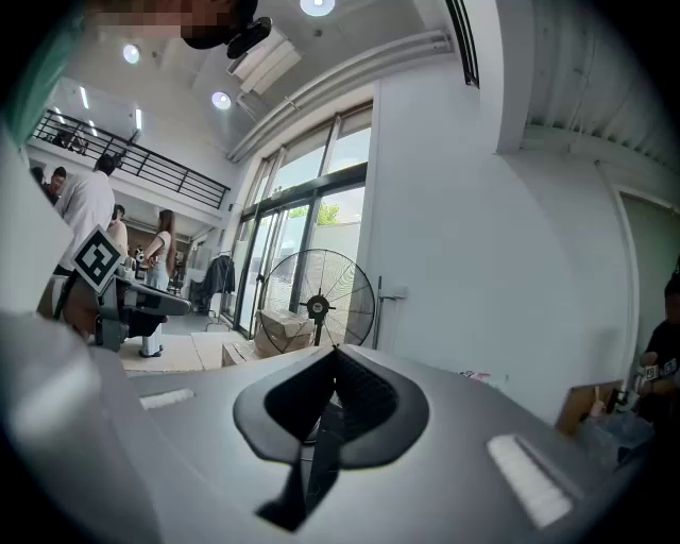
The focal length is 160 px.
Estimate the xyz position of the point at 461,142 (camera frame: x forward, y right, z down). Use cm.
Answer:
(92.1, 101.7, -103.0)

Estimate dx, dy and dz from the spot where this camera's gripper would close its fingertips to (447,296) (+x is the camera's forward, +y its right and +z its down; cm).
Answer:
(77.2, 69.1, 12.6)

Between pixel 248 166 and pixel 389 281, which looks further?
pixel 248 166

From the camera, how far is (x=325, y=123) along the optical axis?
251.7 centimetres

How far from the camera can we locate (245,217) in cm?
321.8

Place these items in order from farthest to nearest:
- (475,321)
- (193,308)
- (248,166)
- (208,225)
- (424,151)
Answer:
(208,225), (248,166), (193,308), (424,151), (475,321)

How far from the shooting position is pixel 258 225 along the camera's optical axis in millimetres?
2869

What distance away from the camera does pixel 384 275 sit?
1132mm

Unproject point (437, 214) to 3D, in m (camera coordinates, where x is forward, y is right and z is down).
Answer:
(0.991, 0.696, -0.379)

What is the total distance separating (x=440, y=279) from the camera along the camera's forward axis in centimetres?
92.0

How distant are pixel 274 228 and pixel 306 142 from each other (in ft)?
6.328

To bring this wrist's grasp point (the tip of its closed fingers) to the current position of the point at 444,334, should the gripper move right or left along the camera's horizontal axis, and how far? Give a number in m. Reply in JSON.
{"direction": "right", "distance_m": 0.664}

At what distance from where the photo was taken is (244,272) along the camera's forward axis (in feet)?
9.064

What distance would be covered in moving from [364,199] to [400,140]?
710mm

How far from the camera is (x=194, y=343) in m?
1.755

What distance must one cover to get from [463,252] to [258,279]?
2.535 m

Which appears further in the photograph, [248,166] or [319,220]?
[248,166]

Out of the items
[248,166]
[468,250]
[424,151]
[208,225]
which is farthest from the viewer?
[208,225]

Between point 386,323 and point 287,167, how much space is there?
10.841ft

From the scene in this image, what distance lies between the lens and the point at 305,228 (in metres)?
2.080

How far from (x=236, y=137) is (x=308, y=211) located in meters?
3.834

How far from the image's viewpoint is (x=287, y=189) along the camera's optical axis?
2453 millimetres

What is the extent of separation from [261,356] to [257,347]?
0.180m

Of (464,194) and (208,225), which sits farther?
(208,225)

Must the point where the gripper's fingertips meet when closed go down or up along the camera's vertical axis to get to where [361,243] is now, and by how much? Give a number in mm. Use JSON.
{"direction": "up", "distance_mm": 249}

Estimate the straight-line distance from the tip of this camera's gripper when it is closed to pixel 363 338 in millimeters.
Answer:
1055

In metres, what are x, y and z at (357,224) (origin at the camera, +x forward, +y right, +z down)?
(1.730, 0.217, -0.480)
